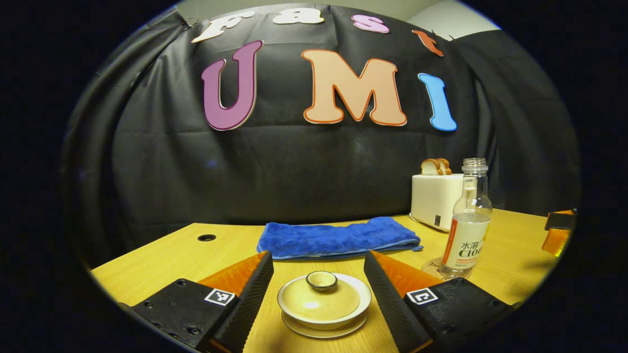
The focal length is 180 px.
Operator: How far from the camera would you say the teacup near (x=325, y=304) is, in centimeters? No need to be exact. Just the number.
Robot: 11
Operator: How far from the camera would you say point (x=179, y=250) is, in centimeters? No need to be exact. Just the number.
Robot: 29
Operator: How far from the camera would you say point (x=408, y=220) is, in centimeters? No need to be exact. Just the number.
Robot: 48
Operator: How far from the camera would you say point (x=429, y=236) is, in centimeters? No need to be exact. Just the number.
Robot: 33
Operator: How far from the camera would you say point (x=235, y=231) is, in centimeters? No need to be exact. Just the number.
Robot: 47
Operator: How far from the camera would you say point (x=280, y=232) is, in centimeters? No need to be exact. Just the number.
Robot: 37
